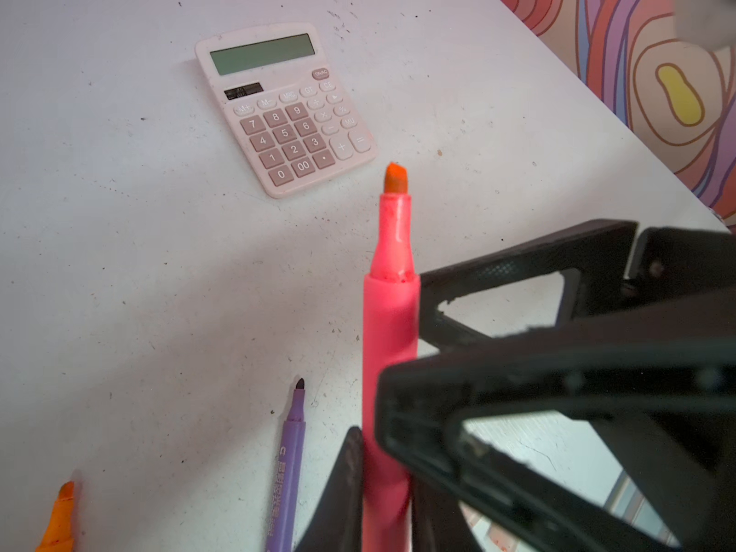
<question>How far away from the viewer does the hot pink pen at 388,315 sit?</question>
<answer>8 centimeters from the camera.</answer>
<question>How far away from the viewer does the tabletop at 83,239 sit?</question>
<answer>24 centimeters from the camera.</answer>
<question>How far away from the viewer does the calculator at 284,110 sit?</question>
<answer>29 centimeters from the camera.</answer>
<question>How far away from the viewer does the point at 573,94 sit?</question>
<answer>44 centimeters from the camera.</answer>
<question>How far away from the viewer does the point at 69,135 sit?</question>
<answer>27 centimeters from the camera.</answer>
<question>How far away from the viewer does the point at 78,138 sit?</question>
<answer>27 centimeters from the camera.</answer>
